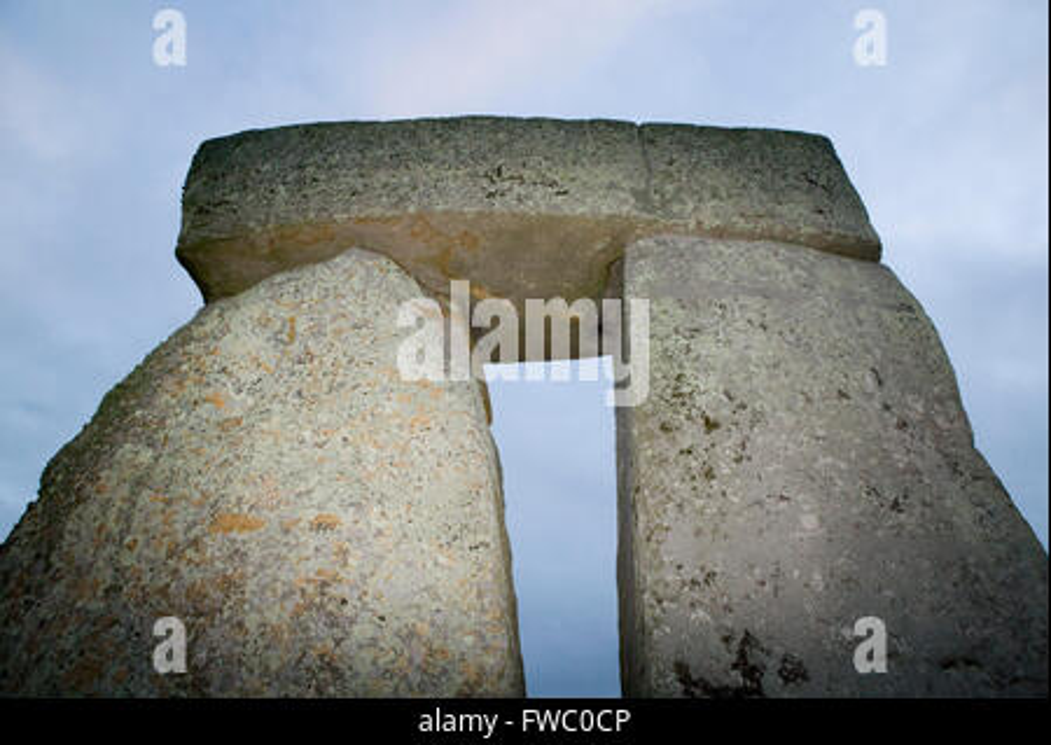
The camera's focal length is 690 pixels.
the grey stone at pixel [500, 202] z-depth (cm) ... 441
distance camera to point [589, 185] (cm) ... 451
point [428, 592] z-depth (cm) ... 333
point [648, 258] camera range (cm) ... 430
